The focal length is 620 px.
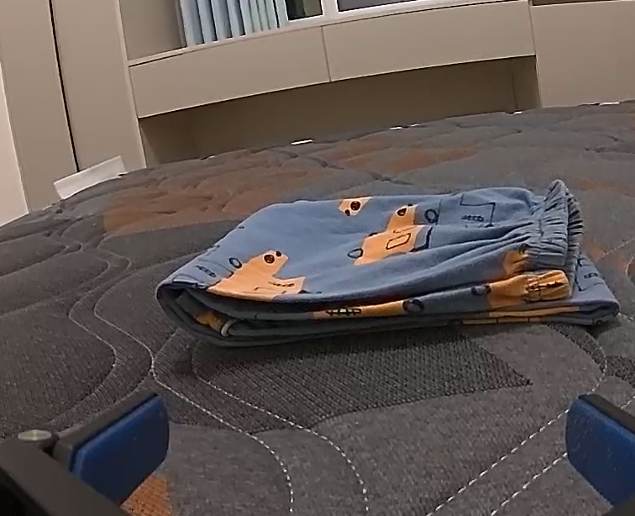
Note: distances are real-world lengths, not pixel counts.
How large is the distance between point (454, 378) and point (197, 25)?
250.7cm

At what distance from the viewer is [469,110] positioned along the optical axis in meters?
2.353

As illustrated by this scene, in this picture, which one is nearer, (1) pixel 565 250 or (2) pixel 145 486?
(2) pixel 145 486

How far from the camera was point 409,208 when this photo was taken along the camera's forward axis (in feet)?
1.438

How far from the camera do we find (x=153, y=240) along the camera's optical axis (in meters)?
0.696

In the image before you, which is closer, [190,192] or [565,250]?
[565,250]

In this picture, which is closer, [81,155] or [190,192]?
[190,192]

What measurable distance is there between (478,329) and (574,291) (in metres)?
0.057

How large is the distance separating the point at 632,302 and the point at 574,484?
0.538 feet

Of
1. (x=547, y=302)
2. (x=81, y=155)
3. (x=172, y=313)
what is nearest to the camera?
(x=547, y=302)

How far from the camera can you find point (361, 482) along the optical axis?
221 millimetres

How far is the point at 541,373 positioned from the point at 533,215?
13.2 centimetres

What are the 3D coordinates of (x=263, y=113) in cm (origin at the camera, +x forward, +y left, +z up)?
(244.4, 22.0, 57.5)

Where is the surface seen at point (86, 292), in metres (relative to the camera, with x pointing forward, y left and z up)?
(0.544, 0.211, -0.031)

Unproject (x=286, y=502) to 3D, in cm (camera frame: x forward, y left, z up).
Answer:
(21.7, 1.3, -8.9)

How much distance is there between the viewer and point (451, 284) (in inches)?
12.34

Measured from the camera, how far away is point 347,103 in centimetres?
238.4

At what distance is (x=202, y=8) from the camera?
2459 mm

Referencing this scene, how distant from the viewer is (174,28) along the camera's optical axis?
2514mm

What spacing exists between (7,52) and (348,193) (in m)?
2.008

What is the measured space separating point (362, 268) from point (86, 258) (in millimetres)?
441

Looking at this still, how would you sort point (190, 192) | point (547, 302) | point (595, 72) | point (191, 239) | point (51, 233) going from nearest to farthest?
point (547, 302) → point (191, 239) → point (51, 233) → point (190, 192) → point (595, 72)

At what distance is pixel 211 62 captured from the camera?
2.064 m
